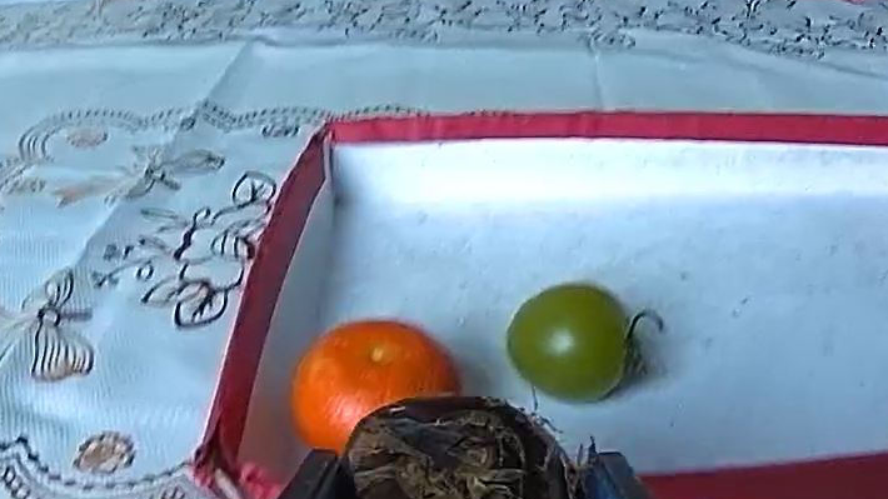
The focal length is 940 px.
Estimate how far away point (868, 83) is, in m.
0.513
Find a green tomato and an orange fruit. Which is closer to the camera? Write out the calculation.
Green tomato: at (569, 339), depth ≈ 25.8 cm
Orange fruit: at (360, 367), depth ≈ 23.5 cm
Compare the depths: 23.5 < 25.8
Answer: orange fruit
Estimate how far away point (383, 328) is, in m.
0.249
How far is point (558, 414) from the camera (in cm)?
26.9
